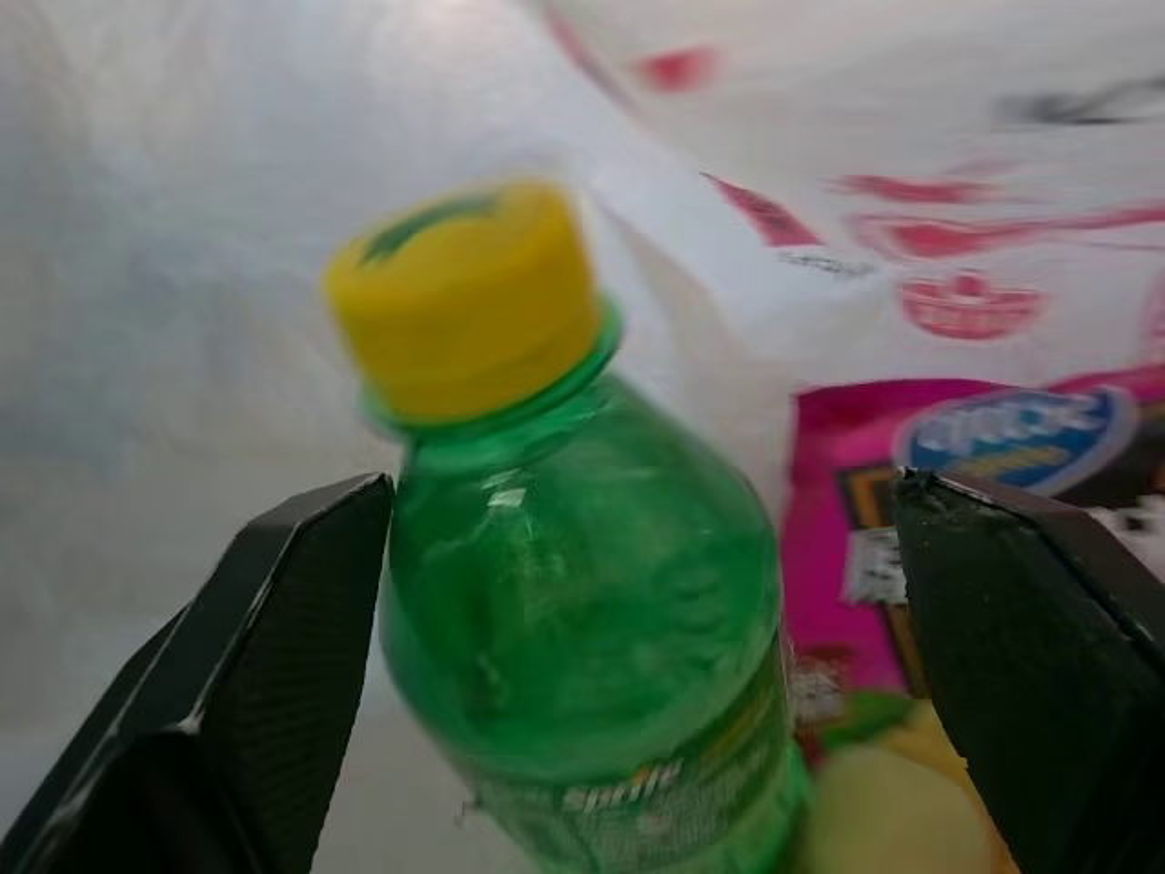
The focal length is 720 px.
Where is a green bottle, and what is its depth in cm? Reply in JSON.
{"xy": [583, 601], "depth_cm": 9.0}
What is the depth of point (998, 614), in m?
0.075
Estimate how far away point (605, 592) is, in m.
0.091
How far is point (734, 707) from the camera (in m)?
0.104
